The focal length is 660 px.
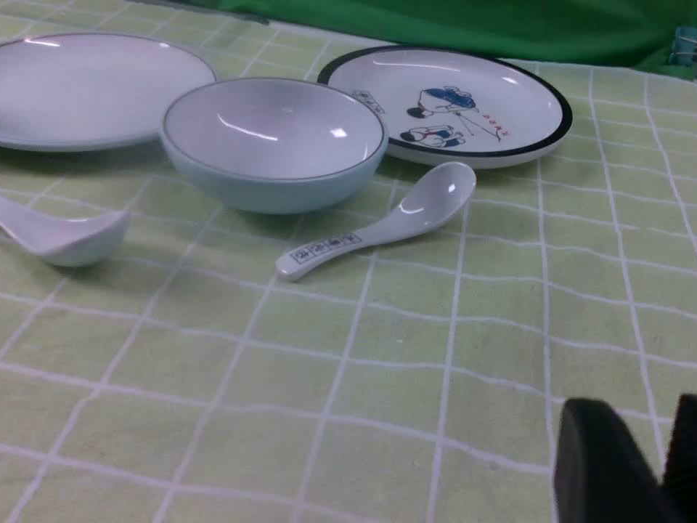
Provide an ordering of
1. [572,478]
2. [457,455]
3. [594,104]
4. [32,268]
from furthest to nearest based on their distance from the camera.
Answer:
[594,104]
[32,268]
[457,455]
[572,478]

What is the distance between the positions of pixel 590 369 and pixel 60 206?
0.967 ft

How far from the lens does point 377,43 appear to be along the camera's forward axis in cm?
61.7

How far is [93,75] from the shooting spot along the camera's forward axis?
0.515m

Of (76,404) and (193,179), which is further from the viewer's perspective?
(193,179)

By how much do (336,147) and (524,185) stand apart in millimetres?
126

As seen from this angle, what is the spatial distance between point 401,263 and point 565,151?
0.619 feet

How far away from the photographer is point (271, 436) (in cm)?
26.3

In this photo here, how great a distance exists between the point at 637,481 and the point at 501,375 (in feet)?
0.694

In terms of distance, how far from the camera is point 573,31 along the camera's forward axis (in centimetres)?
58.9

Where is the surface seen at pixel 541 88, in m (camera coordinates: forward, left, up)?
(0.504, -0.150, 0.135)

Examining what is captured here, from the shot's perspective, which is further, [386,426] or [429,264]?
[429,264]

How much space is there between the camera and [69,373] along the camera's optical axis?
0.932 feet

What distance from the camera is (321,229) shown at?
1.232ft

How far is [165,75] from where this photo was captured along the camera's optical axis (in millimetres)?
506

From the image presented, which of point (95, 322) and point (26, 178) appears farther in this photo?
point (26, 178)

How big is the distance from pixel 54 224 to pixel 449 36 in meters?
0.409

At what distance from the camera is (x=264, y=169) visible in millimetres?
415

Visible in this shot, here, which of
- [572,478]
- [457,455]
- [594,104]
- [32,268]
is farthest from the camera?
[594,104]

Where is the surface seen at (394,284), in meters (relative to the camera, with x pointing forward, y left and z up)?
(0.341, -0.024, -0.012)

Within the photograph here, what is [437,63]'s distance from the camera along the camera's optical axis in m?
0.552

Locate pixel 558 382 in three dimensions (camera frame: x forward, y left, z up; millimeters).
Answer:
(293, -95, -55)

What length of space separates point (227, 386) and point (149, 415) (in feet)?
0.107
